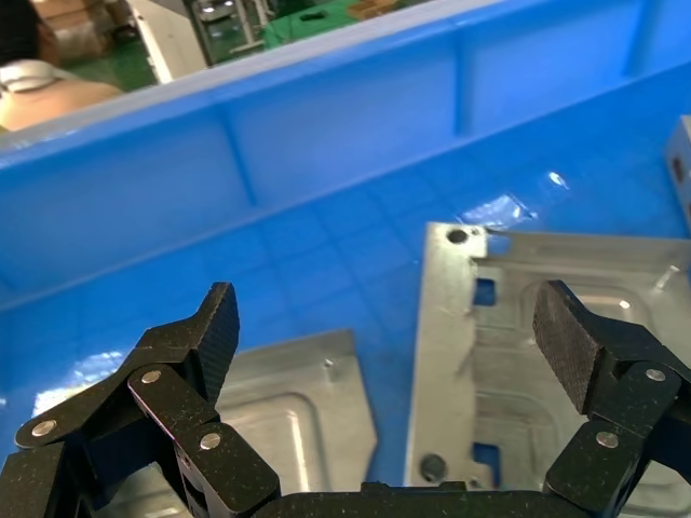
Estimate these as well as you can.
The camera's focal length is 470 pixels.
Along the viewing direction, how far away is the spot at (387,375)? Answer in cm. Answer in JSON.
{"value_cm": 20.5}
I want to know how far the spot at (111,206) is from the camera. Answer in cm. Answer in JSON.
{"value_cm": 24.2}
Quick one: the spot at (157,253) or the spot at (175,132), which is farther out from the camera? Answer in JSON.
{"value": "spot at (157,253)"}
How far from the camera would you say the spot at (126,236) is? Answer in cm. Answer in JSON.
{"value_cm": 25.6}
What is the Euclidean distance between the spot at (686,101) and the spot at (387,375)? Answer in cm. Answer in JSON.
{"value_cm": 28.2}
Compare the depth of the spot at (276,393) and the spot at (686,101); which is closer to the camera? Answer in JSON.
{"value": "spot at (276,393)"}
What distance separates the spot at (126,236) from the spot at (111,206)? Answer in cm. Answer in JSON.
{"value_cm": 2.1}
